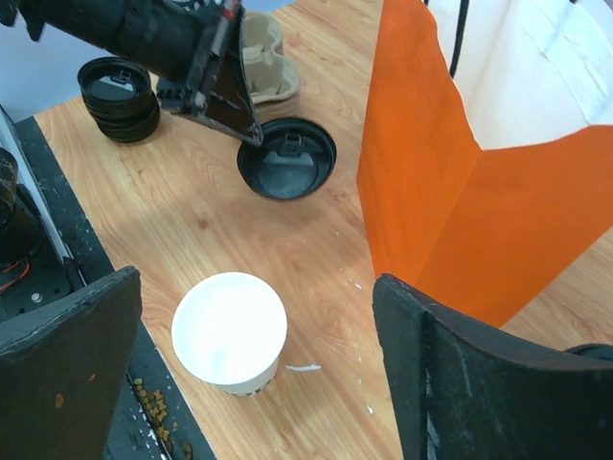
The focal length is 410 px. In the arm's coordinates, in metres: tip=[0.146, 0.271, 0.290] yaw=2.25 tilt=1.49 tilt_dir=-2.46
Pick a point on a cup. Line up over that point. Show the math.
Cup: pixel (230, 321)
Going straight down, the gripper lands at: (284, 421)
Error right in the picture ≈ -0.049 m
Error up in the picture ≈ 0.084 m
Picture right, in the arm's axes = (cos(yaw), sin(yaw)) = (cos(2.25), sin(2.25)) = (-0.628, 0.778)
Picture up, in the arm's axes = (-sin(yaw), cos(yaw)) = (-0.778, -0.628)
Move = error right × picture right + error up × picture up = -0.049 × (-0.628, 0.778) + 0.084 × (-0.778, -0.628) = (-0.035, -0.091) m
Goal = tip + move = (0.146, 0.271) + (-0.035, -0.091) = (0.111, 0.180) m
Distance to move = √((-0.035)² + (-0.091)²) = 0.097 m
Lined up before the move (within 0.02 m)? 0.097 ≥ 0.02, so no
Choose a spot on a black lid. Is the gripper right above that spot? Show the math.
Black lid: pixel (286, 167)
Going straight down, the gripper lands at: (284, 421)
Error right in the picture ≈ 0.011 m
Error up in the picture ≈ 0.195 m
Picture right, in the arm's axes = (cos(yaw), sin(yaw)) = (cos(2.25), sin(2.25)) = (-0.628, 0.778)
Picture up, in the arm's axes = (-sin(yaw), cos(yaw)) = (-0.778, -0.628)
Move = error right × picture right + error up × picture up = 0.011 × (-0.628, 0.778) + 0.195 × (-0.778, -0.628) = (-0.159, -0.114) m
Goal = tip + move = (0.146, 0.271) + (-0.159, -0.114) = (-0.013, 0.157) m
Distance to move = √((-0.159)² + (-0.114)²) = 0.196 m
Lined up (within 0.02 m)? 0.196 ≥ 0.02, so no
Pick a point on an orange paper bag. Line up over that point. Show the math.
Orange paper bag: pixel (506, 170)
Going straight down, the gripper lands at: (284, 421)
Error right in the picture ≈ 0.122 m
Error up in the picture ≈ 0.070 m
Picture right, in the arm's axes = (cos(yaw), sin(yaw)) = (cos(2.25), sin(2.25)) = (-0.628, 0.778)
Picture up, in the arm's axes = (-sin(yaw), cos(yaw)) = (-0.778, -0.628)
Move = error right × picture right + error up × picture up = 0.122 × (-0.628, 0.778) + 0.070 × (-0.778, -0.628) = (-0.131, 0.051) m
Goal = tip + move = (0.146, 0.271) + (-0.131, 0.051) = (0.015, 0.322) m
Distance to move = √((-0.131)² + 0.051²) = 0.141 m
Lined up before the move (within 0.02 m)? 0.141 ≥ 0.02, so no
